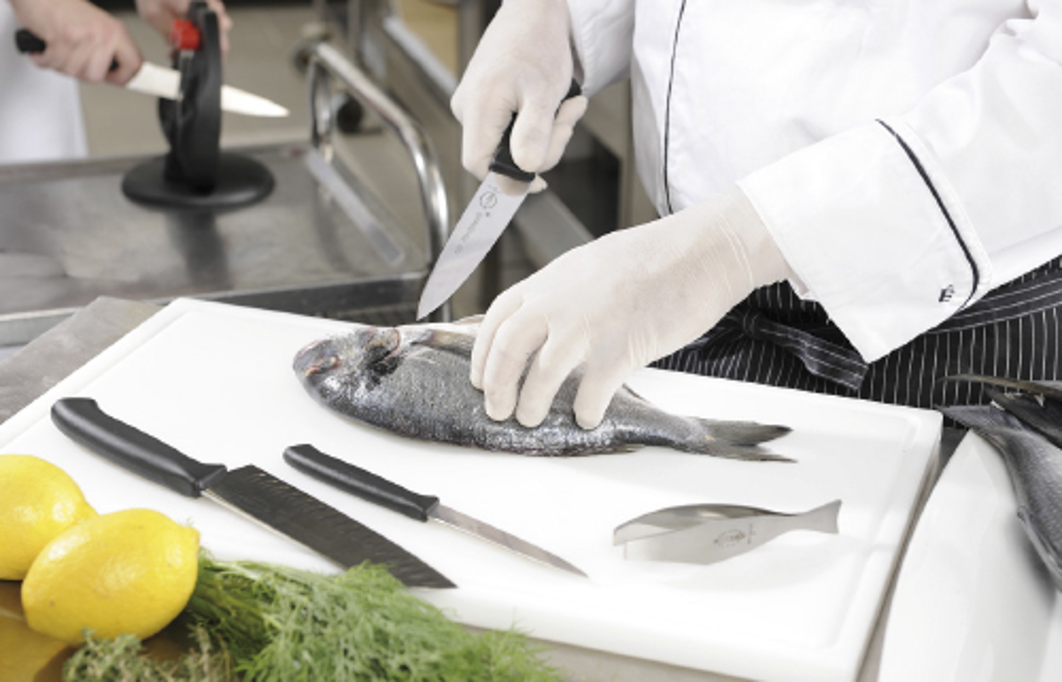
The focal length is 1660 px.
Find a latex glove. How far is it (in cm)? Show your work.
Position in the image: (621, 307)
Endpoints: (472, 383), (765, 230)
Size in the image = √((765 - 472)² + (383 - 230)²) = 331 px
Physical size ≈ 20.3 cm
Distance = focal length × physical size / size in the image = 1660 × 20.3 / 331 = 101.8 cm
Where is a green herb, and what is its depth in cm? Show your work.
Position in the image: (319, 632)
Endpoints: (90, 644), (557, 674)
Size in the image = √((557 - 90)² + (674 - 644)²) = 468 px
Physical size ≈ 24.0 cm
Distance = focal length × physical size / size in the image = 1660 × 24.0 / 468 = 85.1 cm
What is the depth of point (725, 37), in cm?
112.5
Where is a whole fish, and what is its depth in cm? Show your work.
Position in the image: (459, 417)
Endpoints: (294, 366), (786, 459)
Size in the image = √((786 - 294)² + (459 - 366)²) = 501 px
Physical size ≈ 32.2 cm
Distance = focal length × physical size / size in the image = 1660 × 32.2 / 501 = 106.7 cm
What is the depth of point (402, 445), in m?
1.065
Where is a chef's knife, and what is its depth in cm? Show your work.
Position in the image: (238, 491)
Endpoints: (52, 411), (451, 585)
Size in the image = √((451 - 52)² + (585 - 411)²) = 435 px
Physical size ≈ 26.0 cm
Distance = focal length × physical size / size in the image = 1660 × 26.0 / 435 = 99.2 cm
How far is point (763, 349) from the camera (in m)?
1.177
